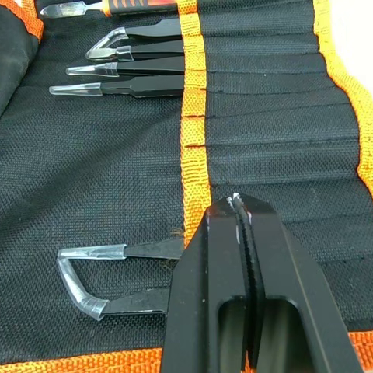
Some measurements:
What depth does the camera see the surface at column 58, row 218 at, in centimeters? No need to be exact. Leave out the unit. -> 11
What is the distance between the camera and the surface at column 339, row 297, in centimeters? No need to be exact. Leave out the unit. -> 9
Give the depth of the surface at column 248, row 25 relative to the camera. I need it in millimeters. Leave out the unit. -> 151
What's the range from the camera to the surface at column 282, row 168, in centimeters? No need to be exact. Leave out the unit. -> 11
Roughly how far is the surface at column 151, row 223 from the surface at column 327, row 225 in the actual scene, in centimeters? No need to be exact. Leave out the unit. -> 6
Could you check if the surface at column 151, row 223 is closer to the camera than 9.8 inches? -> yes
